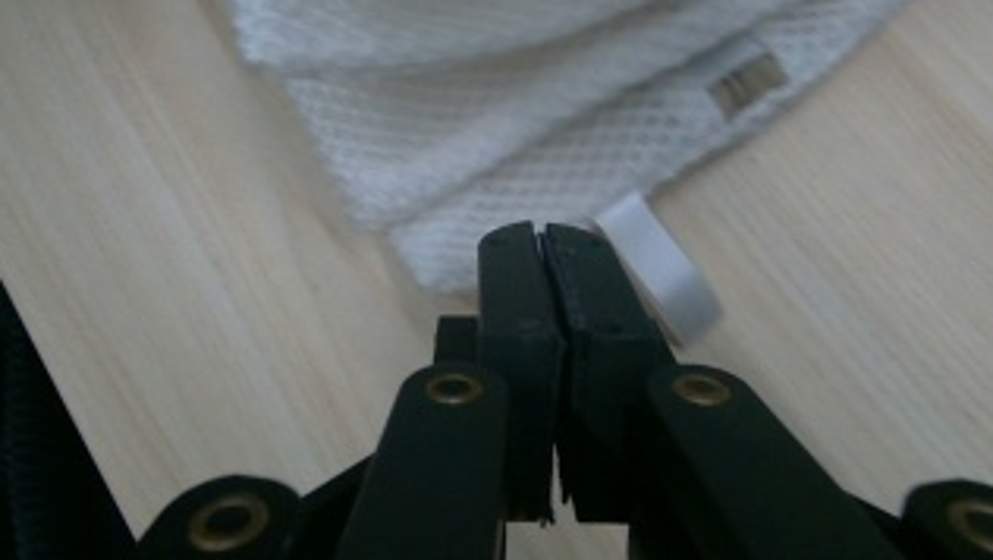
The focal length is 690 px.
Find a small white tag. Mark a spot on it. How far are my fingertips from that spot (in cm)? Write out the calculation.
Where the fingertips would meet: pixel (533, 278), depth ≈ 11.2 cm
Small white tag: pixel (661, 268), depth ≈ 13.5 cm
Ahead = object depth − fingertip depth = 13.5 − 11.2 = 2.3 cm
Right of the fingertips ≈ 2.7 cm
Down from the fingertips ≈ 0.0 cm
Total distance = √(ahead² + right² + down²) = √(2.3² + 2.7² + 0.0²) = 3.5 cm
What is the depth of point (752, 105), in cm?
14.0
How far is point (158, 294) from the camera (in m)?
0.151
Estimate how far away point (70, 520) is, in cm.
14.6
